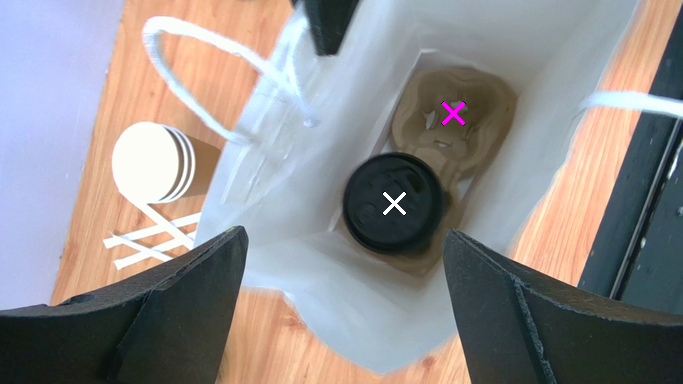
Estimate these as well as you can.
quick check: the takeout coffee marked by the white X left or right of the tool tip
right
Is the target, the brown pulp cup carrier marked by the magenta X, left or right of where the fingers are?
right
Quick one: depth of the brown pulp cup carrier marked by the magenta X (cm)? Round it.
35
